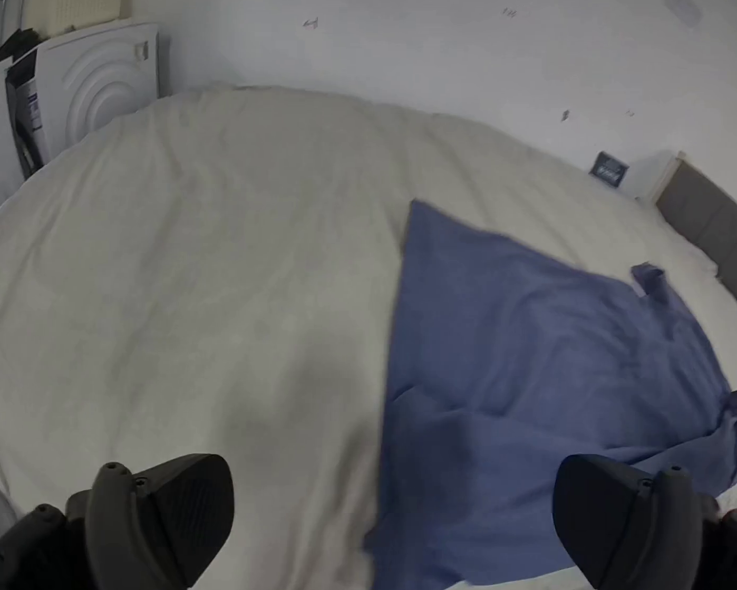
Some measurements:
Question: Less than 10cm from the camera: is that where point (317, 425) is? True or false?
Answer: false

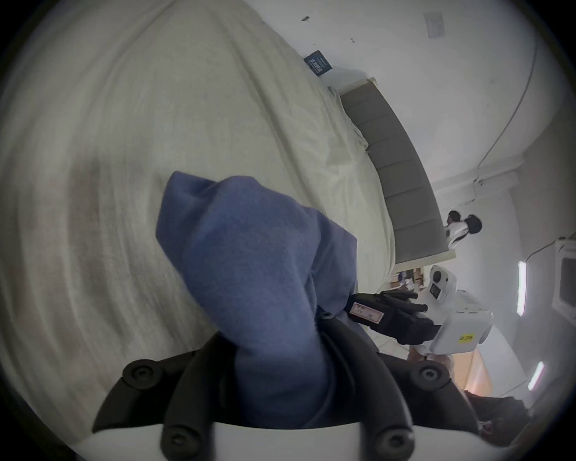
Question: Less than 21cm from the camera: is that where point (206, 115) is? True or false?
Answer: true

